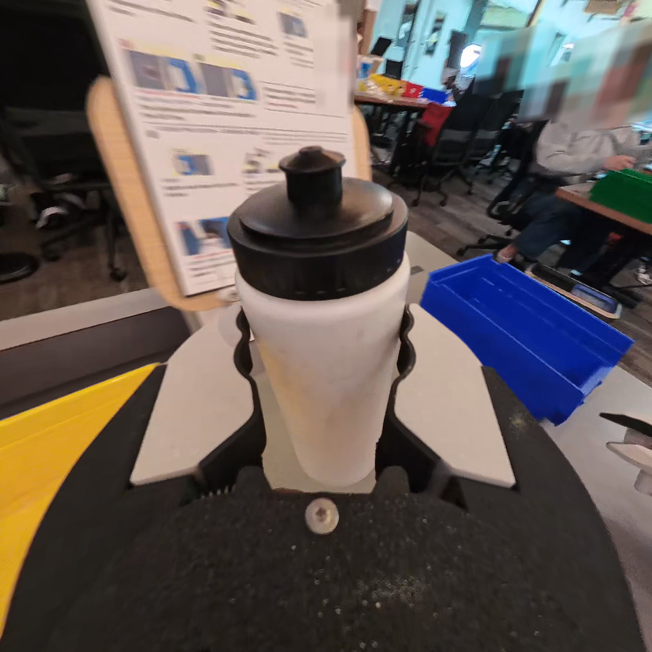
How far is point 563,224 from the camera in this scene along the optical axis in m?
1.599

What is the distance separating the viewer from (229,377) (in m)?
0.084

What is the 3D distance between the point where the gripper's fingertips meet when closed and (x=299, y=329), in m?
0.051

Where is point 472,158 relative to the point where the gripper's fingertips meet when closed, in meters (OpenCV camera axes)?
(1.664, -1.900, 2.968)

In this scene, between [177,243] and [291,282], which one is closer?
[291,282]

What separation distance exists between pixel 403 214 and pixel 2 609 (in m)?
0.413

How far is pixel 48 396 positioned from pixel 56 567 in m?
0.428

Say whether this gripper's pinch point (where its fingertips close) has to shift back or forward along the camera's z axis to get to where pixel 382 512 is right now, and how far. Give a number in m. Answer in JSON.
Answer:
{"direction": "back", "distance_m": 0.094}

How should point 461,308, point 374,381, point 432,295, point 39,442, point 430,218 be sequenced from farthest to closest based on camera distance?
point 430,218, point 432,295, point 461,308, point 39,442, point 374,381

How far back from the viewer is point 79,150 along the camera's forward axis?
116.8 centimetres

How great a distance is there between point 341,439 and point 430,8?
25.121ft

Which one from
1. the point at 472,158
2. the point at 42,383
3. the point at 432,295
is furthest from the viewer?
the point at 472,158

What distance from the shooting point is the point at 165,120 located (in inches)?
10.81

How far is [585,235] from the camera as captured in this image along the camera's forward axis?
162.8 centimetres

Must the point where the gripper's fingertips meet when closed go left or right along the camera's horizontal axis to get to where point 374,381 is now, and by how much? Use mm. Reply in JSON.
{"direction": "right", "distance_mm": 23}

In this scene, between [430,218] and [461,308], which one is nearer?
[461,308]

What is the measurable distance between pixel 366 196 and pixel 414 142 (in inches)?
132.90

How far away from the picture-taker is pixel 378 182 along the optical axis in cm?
318.0

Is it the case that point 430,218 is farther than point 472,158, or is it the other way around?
point 472,158

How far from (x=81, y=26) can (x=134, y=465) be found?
154.9 cm

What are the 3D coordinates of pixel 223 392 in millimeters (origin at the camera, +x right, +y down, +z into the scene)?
(-29, 19, 78)

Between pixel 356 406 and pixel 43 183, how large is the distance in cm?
168.9

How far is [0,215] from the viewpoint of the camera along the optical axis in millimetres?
1651

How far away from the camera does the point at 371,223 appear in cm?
8.0

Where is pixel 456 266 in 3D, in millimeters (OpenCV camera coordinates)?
(259, -117, 540)

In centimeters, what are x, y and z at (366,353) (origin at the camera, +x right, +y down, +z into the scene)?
(1.6, 1.1, 10.7)

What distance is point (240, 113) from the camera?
312 millimetres
